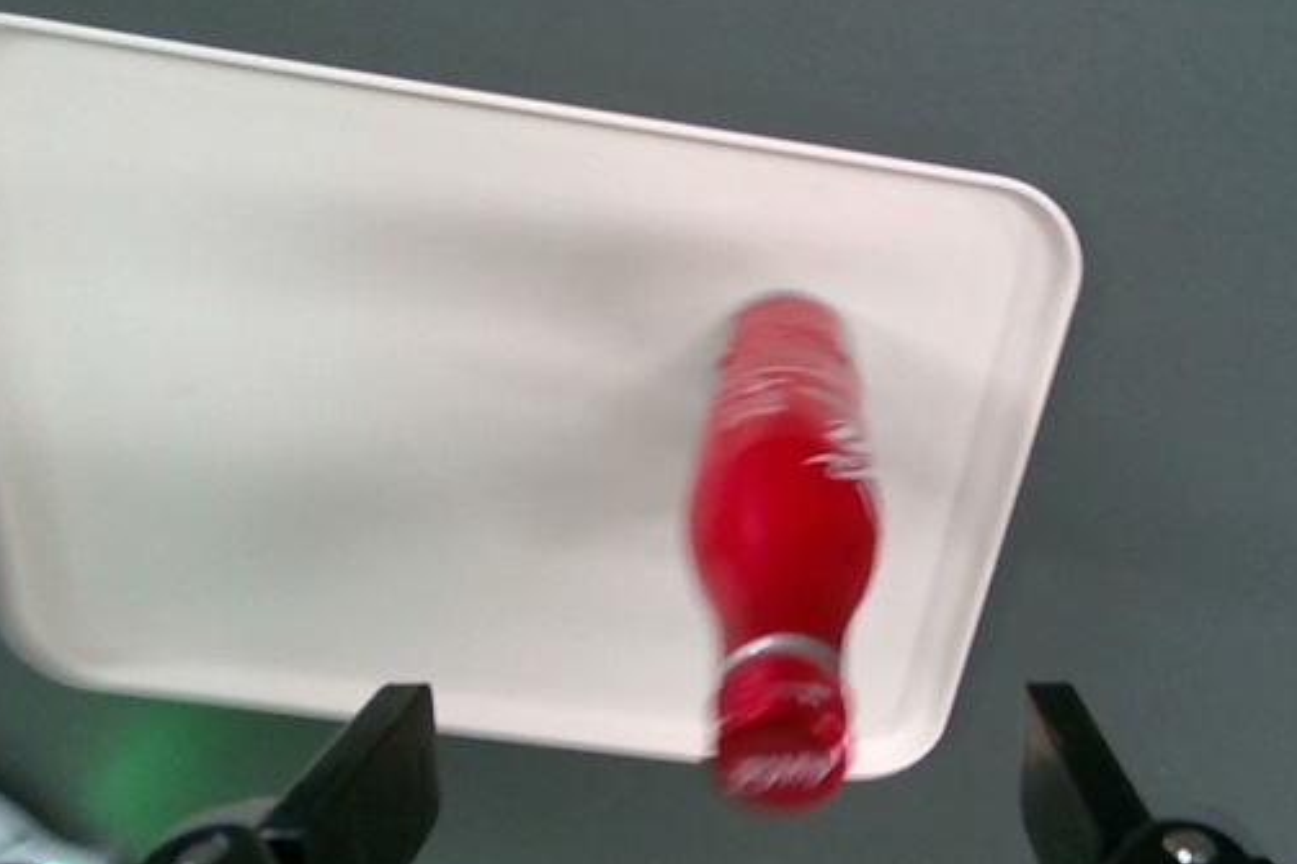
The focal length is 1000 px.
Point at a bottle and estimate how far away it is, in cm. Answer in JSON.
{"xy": [782, 488], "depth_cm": 22.0}
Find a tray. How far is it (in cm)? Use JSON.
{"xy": [333, 388], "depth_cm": 33.2}
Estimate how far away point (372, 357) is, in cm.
32.8
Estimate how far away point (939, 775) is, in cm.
41.4
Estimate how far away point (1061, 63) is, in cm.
30.1
